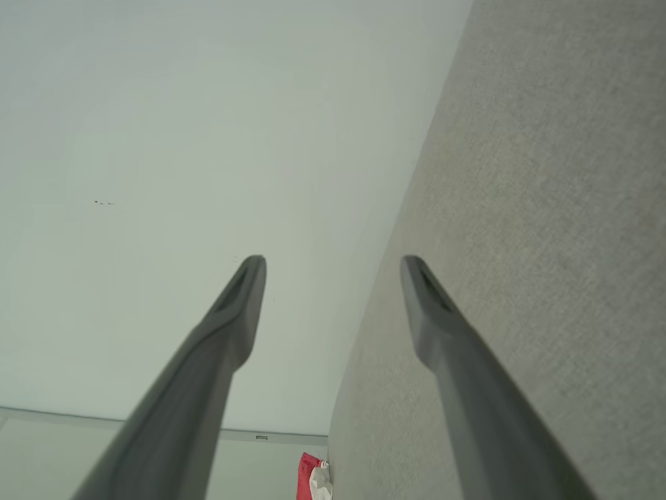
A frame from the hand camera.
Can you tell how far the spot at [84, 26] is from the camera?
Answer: 47.9 cm
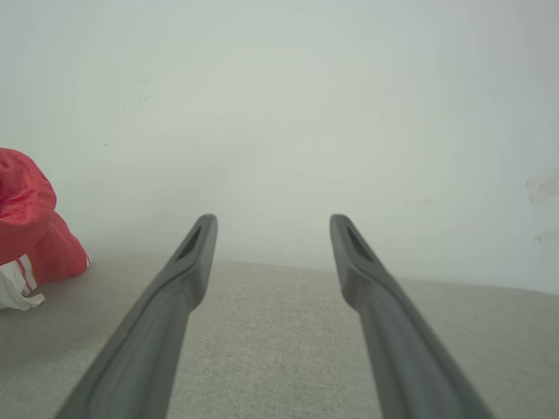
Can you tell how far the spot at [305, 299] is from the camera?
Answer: 35.2 cm
